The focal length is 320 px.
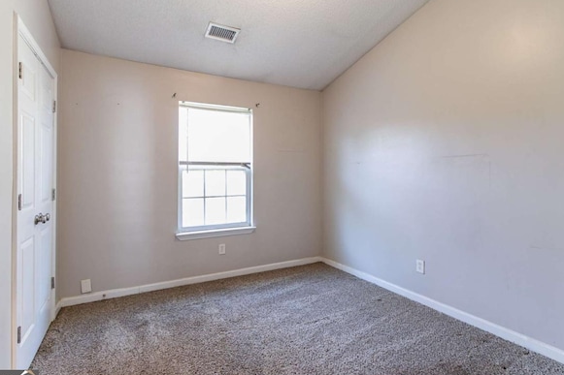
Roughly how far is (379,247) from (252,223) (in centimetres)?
145

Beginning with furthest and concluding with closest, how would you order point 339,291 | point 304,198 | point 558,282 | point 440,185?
point 304,198, point 339,291, point 440,185, point 558,282

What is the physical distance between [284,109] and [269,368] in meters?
2.87

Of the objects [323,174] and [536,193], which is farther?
[323,174]

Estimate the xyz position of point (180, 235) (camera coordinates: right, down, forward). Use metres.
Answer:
(-1.06, 0.51, 3.32)

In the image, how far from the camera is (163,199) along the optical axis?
3.24 metres

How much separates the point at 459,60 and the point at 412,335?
2.20 meters

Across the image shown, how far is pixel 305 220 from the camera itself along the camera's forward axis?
410 centimetres

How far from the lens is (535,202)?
83.2 inches

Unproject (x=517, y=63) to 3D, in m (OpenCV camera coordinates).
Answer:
(1.66, -0.88, 2.18)

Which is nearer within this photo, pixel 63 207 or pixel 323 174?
pixel 63 207

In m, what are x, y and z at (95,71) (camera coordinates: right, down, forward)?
(-1.70, -1.07, 2.90)

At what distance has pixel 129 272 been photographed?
3104 mm

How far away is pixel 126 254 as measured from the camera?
3.08m

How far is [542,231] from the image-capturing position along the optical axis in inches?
82.1

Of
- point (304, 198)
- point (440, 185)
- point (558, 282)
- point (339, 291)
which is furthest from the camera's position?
point (304, 198)

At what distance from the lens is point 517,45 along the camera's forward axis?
2.17m

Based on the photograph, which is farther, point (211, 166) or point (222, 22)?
point (211, 166)

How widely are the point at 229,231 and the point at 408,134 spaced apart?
215 centimetres

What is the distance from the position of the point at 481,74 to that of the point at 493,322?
1888mm

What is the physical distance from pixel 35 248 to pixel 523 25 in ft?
11.9

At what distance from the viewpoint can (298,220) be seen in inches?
160

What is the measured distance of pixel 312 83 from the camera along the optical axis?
3.94 meters
